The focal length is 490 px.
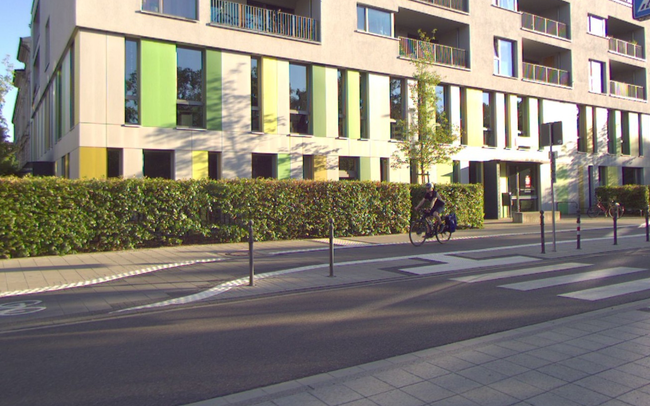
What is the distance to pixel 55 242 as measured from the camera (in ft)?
37.8

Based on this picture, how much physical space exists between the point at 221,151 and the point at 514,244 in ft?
34.4

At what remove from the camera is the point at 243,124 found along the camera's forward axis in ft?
61.7

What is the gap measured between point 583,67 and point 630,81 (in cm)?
762

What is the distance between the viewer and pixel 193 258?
1062 cm

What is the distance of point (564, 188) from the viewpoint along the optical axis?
3153 cm

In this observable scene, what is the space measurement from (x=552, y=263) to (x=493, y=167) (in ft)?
54.7

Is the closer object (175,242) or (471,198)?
(175,242)

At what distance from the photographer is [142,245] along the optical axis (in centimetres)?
1283

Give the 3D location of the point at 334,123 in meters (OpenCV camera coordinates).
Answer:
(0.37, -3.31, 21.22)

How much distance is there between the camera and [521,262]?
10.8 metres

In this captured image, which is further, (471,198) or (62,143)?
(471,198)

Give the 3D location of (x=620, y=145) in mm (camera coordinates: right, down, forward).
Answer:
(20755, -3935, 36267)

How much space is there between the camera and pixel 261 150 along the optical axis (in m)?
19.5

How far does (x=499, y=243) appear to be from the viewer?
14.0 m

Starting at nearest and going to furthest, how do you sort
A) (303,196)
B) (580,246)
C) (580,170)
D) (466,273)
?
(466,273) → (580,246) → (303,196) → (580,170)

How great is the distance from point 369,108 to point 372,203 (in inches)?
265

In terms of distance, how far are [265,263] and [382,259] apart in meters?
2.55

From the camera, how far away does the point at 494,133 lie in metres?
27.6

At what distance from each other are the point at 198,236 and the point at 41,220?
4.36 m

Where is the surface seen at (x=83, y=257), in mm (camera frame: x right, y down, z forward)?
(-5389, 1160, 10755)

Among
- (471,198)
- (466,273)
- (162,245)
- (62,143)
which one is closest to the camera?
(466,273)

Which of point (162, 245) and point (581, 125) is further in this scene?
point (581, 125)
